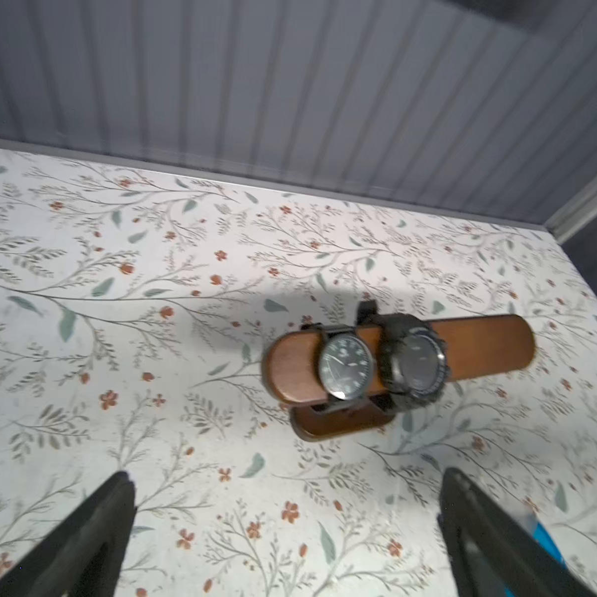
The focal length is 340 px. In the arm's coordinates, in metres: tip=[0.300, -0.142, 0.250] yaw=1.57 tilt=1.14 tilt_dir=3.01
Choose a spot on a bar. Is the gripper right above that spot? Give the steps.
Bar: at (491, 346)
Spot straight below the gripper: (203, 543)
Offset right in the image ≈ 0.205 m
Offset up in the image ≈ 0.120 m
Image right, in the arm's axes = (cos(yaw), sin(yaw)) = (cos(1.57), sin(1.57)) = (0.001, 1.000)
Image up, in the arm's axes = (-sin(yaw), cos(yaw)) = (-1.000, 0.001)
Move = offset right · image right + offset up · image up = 0.205 · (0.001, 1.000) + 0.120 · (-1.000, 0.001) = (-0.120, 0.205) m
Goal = tip + move = (0.300, -0.142) + (-0.120, 0.205) = (0.180, 0.063) m
Length of the move = √((-0.120)² + 0.205²) = 0.238 m
Lined up (within 0.02 m)? 0.238 ≥ 0.02, so no
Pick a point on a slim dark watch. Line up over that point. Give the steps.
Slim dark watch: at (346, 368)
Spot straight below the gripper: (203, 543)
Offset right in the image ≈ 0.066 m
Offset up in the image ≈ 0.079 m
Image right, in the arm's axes = (cos(yaw), sin(yaw)) = (cos(1.57), sin(1.57)) = (0.001, 1.000)
Image up, in the arm's axes = (-sin(yaw), cos(yaw)) = (-1.000, 0.001)
Move = offset right · image right + offset up · image up = 0.066 · (0.001, 1.000) + 0.079 · (-1.000, 0.001) = (-0.079, 0.066) m
Goal = tip + move = (0.300, -0.142) + (-0.079, 0.066) = (0.221, -0.076) m
Length of the move = √((-0.079)² + 0.066²) = 0.103 m
Already lined up (within 0.02 m)? 0.103 ≥ 0.02, so no
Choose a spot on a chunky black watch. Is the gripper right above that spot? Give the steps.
Chunky black watch: at (416, 365)
Spot straight below the gripper: (203, 543)
Offset right in the image ≈ 0.114 m
Offset up in the image ≈ 0.084 m
Image right, in the arm's axes = (cos(yaw), sin(yaw)) = (cos(1.57), sin(1.57)) = (0.001, 1.000)
Image up, in the arm's axes = (-sin(yaw), cos(yaw)) = (-1.000, 0.001)
Move = offset right · image right + offset up · image up = 0.114 · (0.001, 1.000) + 0.084 · (-1.000, 0.001) = (-0.084, 0.114) m
Goal = tip + move = (0.300, -0.142) + (-0.084, 0.114) = (0.216, -0.028) m
Length of the move = √((-0.084)² + 0.114²) = 0.142 m
Lined up (within 0.02 m)? 0.142 ≥ 0.02, so no
